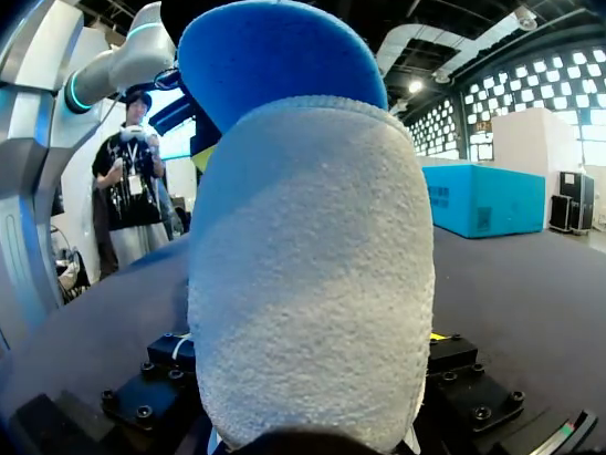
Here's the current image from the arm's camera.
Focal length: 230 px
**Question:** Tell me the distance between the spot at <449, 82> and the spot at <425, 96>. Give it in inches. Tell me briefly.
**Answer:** A string stretched from the spot at <449, 82> to the spot at <425, 96> would measure 40.8 in.

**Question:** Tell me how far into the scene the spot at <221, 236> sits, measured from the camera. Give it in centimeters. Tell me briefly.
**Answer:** In this image, the depth of the spot at <221, 236> is roughly 5.2 cm.

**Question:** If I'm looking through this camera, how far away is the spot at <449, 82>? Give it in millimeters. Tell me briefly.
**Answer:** The spot at <449, 82> sits 4836 mm from the camera.

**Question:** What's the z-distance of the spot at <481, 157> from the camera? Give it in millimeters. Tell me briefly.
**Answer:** The spot at <481, 157> appears at a camera distance of 4488 mm.

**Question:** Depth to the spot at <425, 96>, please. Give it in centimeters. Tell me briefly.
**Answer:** The spot at <425, 96> appears at a camera distance of 576.7 cm.

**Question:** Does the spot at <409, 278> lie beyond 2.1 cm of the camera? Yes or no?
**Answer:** Yes.

